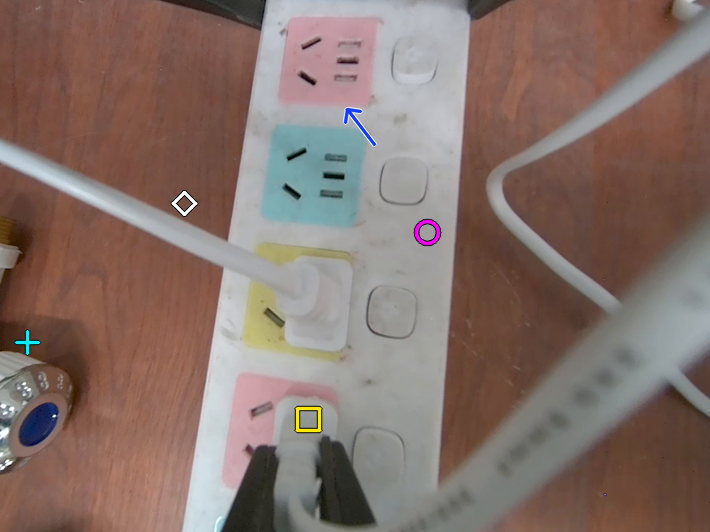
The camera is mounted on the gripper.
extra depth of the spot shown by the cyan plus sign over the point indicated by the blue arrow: 1 inch.
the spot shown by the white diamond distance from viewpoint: 6 inches.
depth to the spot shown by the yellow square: 4 inches.
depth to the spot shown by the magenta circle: 4 inches.
